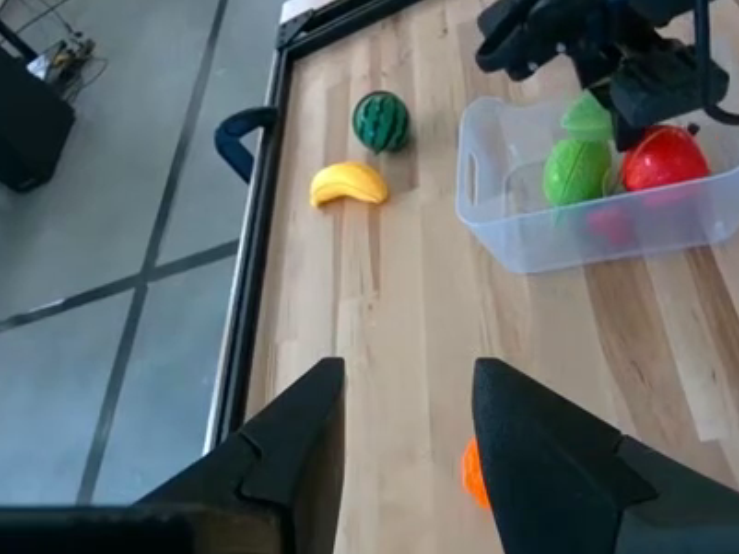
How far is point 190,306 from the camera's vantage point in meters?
2.083

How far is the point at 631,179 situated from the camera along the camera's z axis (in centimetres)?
44.7

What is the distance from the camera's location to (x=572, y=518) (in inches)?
2.70

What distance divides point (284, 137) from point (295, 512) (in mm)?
745

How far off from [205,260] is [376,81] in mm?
1583

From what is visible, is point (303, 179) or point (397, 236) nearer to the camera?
point (397, 236)

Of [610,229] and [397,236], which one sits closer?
[610,229]

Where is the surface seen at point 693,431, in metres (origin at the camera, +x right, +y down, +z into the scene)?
(0.203, 0.097, 0.372)

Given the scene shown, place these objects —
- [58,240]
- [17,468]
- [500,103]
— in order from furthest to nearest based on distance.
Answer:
[58,240]
[17,468]
[500,103]

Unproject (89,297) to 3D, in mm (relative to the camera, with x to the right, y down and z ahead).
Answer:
(-1149, 83, 2428)

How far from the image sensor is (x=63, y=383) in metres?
2.204

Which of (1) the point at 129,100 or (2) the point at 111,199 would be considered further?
(1) the point at 129,100

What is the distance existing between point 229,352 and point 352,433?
16.9cm

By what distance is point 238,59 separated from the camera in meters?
2.925

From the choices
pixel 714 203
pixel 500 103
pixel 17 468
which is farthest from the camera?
pixel 17 468

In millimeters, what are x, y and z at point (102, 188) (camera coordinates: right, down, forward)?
(-1299, -430, 2882)

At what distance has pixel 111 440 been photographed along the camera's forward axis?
1.916 meters

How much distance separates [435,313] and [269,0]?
9.971ft

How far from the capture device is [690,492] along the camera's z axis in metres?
0.061

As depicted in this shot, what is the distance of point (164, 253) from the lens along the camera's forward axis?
91.92 inches

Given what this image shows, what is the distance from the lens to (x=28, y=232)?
3.025 m

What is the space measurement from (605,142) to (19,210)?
3458 millimetres

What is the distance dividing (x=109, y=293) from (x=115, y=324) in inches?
7.19
